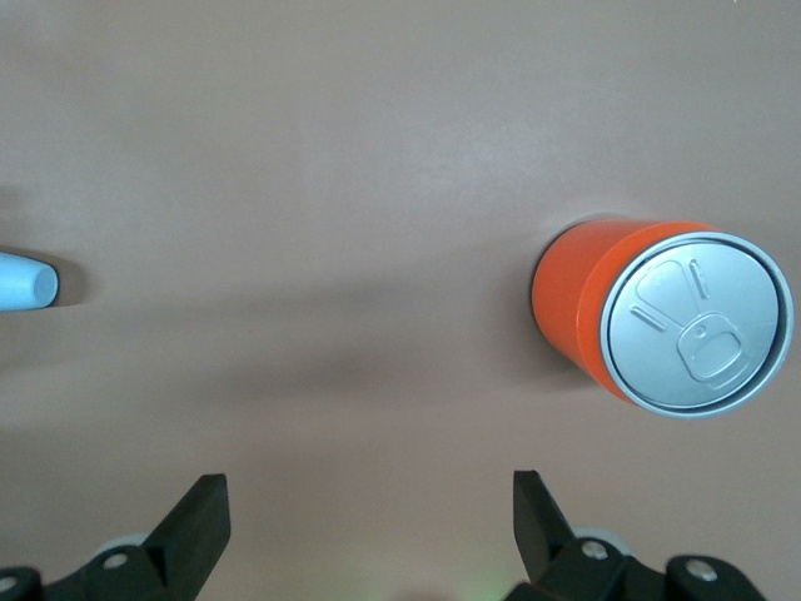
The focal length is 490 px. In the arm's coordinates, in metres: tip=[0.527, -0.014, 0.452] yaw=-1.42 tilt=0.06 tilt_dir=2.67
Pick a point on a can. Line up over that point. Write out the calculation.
Can: at (671, 312)
Going straight down, the gripper lands at: (404, 289)
Error right in the image ~ 0.233 m
Error up in the image ~ 0.007 m (measured parallel to the ground, though from here the point appears below the landing spot)
Image right, in the arm's axes = (cos(yaw), sin(yaw)) = (cos(-1.42), sin(-1.42)) = (0.150, -0.989)
Image up, in the arm's axes = (-sin(yaw), cos(yaw)) = (0.989, 0.150)
Move = error right * image right + error up * image up = 0.233 * (0.150, -0.989) + 0.007 * (0.989, 0.150) = (0.042, -0.229) m
Goal = tip + move = (0.527, -0.014) + (0.042, -0.229) = (0.569, -0.243) m
Length of the move = sqrt(0.042**2 + (-0.229)**2) = 0.233 m
Lined up to begin with (within 0.02 m)? 0.233 >= 0.02, so no
